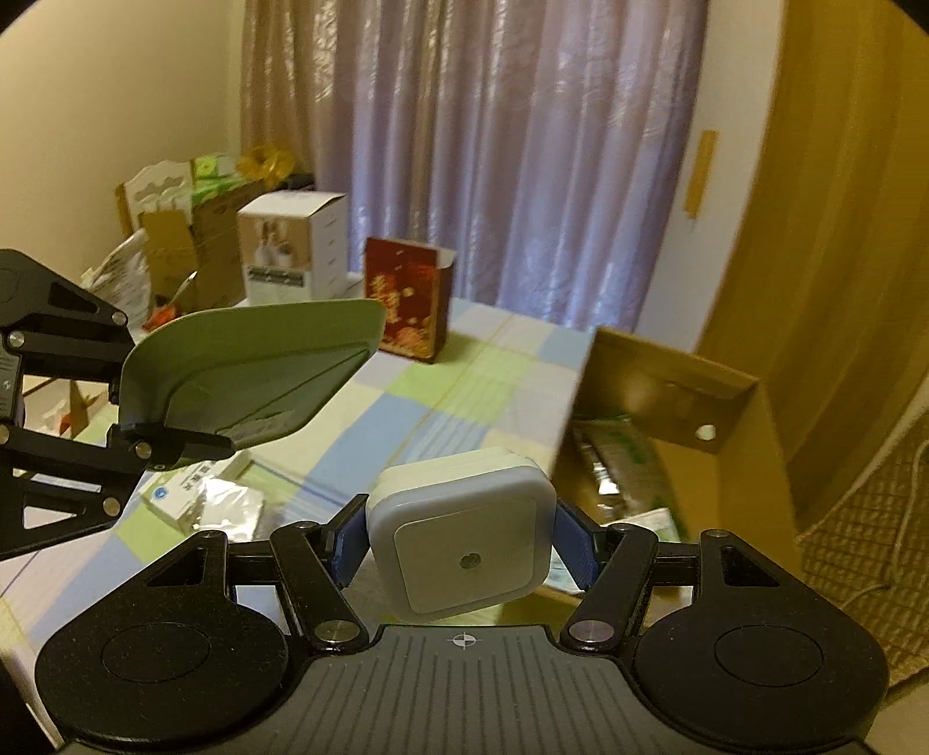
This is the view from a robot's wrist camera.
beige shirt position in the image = not found
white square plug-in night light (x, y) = (461, 545)
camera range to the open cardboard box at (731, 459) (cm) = 43.8
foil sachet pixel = (223, 504)
